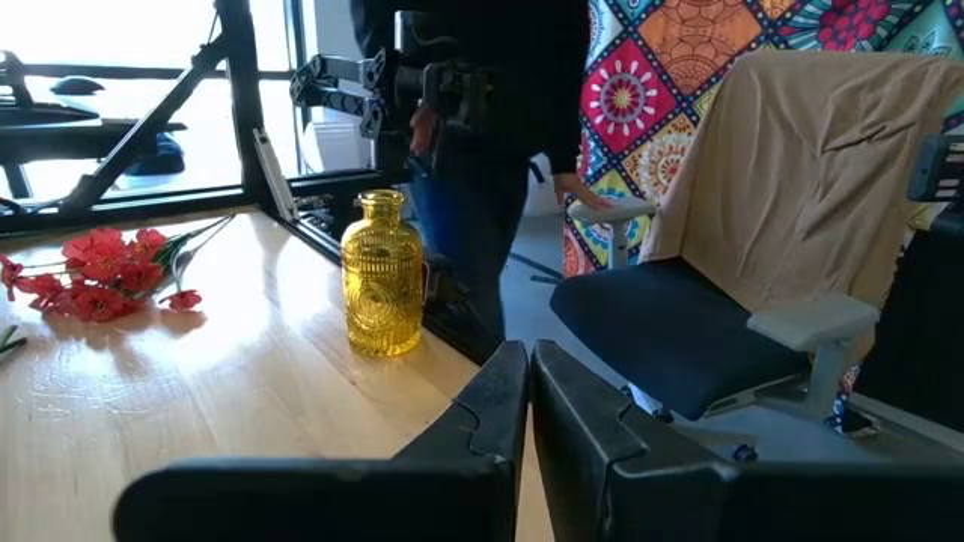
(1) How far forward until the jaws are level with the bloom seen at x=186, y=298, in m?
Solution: 0.318 m
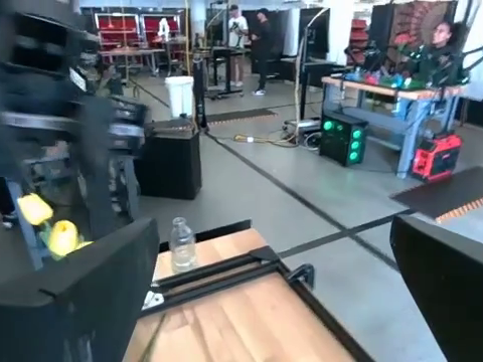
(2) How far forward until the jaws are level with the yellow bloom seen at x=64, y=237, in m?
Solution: 0.249 m
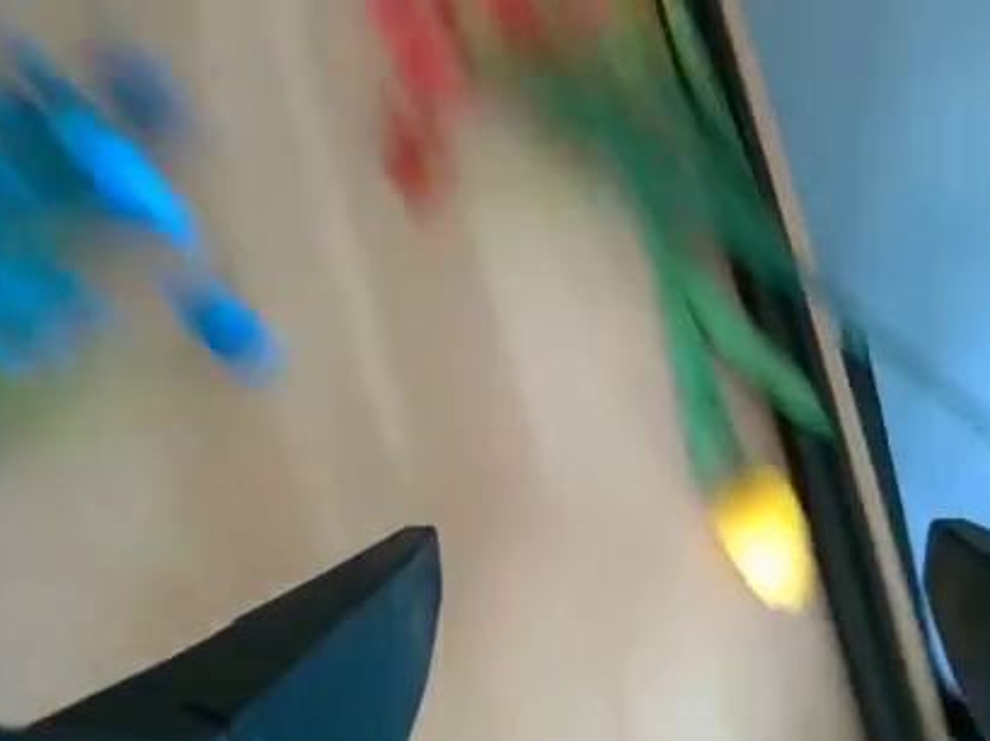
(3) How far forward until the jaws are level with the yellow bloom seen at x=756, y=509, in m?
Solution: 0.195 m
